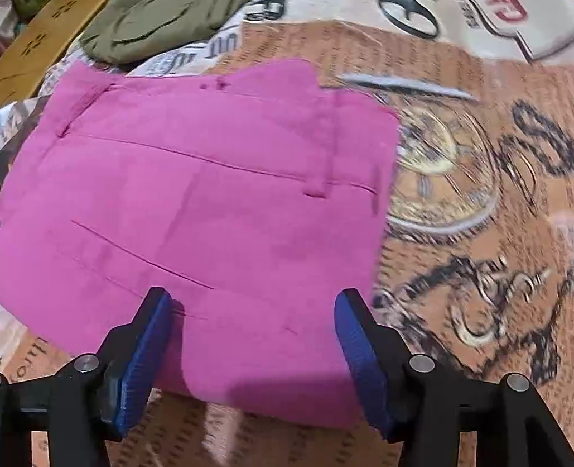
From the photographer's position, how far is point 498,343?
133 millimetres

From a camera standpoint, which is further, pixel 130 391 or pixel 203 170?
pixel 203 170

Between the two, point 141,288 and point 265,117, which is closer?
point 141,288

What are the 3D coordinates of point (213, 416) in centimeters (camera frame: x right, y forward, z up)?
(-2.4, 10.7, -6.4)

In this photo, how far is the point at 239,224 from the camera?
13.3cm

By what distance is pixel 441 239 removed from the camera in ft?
0.50

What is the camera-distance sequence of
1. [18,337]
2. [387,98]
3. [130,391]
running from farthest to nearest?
1. [387,98]
2. [18,337]
3. [130,391]

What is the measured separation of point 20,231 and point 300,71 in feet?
0.57

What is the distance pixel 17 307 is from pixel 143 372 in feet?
0.34

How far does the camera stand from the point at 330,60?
0.26m

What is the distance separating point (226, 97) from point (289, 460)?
0.16m

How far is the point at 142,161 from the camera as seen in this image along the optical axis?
14.8 cm

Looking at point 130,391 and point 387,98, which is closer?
point 130,391

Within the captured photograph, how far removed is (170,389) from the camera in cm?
10.4

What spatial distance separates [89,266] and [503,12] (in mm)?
402

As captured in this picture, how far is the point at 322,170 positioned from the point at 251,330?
7.0 centimetres

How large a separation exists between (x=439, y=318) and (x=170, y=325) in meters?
0.11

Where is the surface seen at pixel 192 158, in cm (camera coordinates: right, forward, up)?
(-4.2, 14.7, 3.3)

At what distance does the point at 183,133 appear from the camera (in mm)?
154

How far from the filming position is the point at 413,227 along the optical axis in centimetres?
15.6

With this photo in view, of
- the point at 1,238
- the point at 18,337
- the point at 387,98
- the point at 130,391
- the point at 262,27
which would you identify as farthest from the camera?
the point at 262,27

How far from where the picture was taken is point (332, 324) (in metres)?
0.12

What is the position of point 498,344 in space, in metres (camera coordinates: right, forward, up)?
(0.099, 0.133, -0.052)
